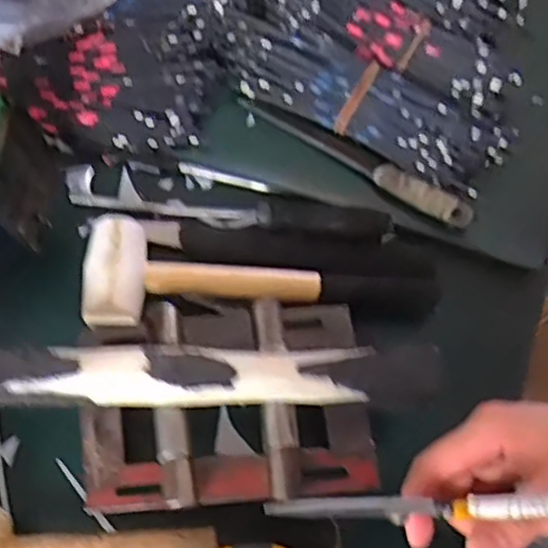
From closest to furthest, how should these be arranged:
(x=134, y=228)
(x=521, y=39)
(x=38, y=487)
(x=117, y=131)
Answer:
(x=38, y=487)
(x=134, y=228)
(x=117, y=131)
(x=521, y=39)

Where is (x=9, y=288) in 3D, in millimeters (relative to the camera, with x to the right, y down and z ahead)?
(-206, 11, 495)

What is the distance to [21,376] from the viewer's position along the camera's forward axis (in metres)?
0.387

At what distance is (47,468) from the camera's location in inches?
17.70

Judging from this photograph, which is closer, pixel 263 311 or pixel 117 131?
pixel 263 311

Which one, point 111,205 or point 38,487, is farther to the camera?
point 111,205

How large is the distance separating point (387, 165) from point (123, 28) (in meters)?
0.245

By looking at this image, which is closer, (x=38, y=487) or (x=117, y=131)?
(x=38, y=487)

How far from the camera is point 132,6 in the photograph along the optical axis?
1.905 ft

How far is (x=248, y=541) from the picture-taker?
1.385ft

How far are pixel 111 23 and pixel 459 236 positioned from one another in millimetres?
332

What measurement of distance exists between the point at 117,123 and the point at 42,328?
188 millimetres

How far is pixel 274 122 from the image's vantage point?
58.3 centimetres

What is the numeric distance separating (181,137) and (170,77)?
5.0 centimetres

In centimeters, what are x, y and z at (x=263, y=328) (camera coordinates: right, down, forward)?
(-0.8, 3.9, 45.9)

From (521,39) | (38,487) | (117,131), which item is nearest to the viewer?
(38,487)

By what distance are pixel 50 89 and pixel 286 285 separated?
0.832 feet

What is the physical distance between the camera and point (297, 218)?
0.533 meters

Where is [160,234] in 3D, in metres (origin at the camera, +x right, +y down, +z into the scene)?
(-0.091, -0.029, 0.521)

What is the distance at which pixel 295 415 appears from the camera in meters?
0.424

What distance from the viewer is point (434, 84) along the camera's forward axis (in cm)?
58.2

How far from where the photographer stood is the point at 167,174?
559 mm

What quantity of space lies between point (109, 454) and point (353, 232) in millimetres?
253
